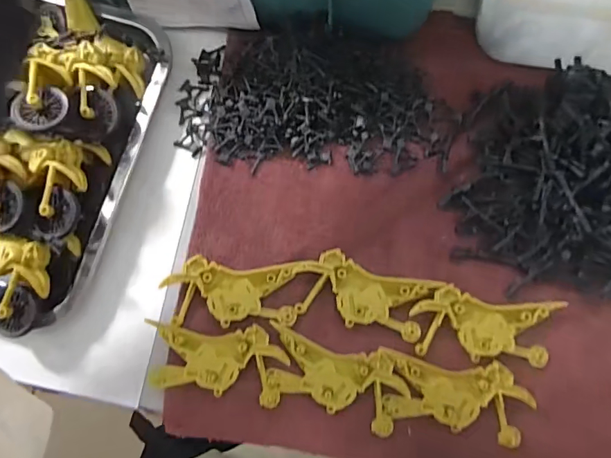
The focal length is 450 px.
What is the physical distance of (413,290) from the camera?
0.327 metres

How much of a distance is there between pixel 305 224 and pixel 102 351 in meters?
0.186

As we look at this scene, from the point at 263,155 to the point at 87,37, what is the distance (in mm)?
156

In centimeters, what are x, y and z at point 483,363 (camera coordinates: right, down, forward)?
(12.7, 9.6, 31.7)

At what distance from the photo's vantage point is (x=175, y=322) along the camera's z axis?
32.9 cm

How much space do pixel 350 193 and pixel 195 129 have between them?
0.449 ft

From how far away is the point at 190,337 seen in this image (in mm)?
327

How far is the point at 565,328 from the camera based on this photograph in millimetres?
329

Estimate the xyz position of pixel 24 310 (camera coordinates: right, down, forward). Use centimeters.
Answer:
(-20.3, 5.9, 32.2)

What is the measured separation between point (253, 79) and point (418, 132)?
0.450 feet

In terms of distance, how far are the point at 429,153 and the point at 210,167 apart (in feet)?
0.569

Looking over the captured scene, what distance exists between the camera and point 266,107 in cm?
34.4

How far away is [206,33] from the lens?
14.91 inches

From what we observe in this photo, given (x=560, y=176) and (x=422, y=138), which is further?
(x=422, y=138)

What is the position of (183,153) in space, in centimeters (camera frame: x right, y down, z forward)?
(-10.0, -6.2, 36.4)

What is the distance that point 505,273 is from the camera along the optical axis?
0.330m

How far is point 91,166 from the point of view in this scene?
1.162 feet

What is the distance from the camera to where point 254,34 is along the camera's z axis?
1.199 ft

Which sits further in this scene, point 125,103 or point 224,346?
point 125,103

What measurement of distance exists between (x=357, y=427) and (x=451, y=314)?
10.5 cm
